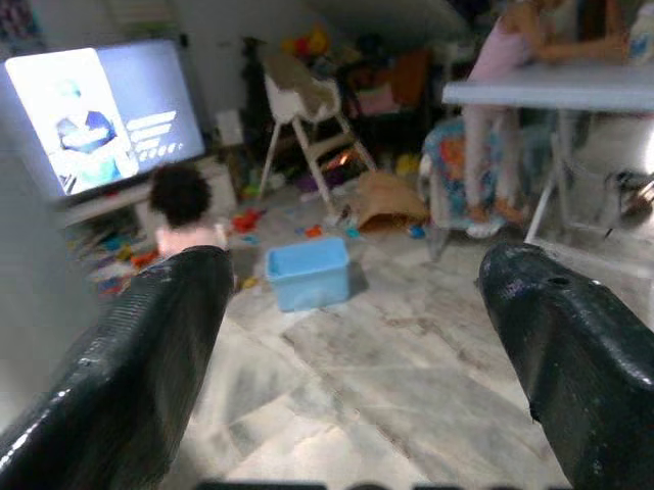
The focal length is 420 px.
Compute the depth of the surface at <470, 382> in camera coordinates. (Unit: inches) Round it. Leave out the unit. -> 45
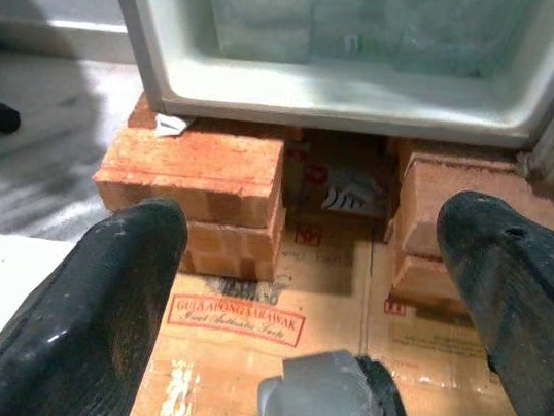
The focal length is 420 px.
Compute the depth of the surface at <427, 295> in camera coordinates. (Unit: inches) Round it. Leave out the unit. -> 21
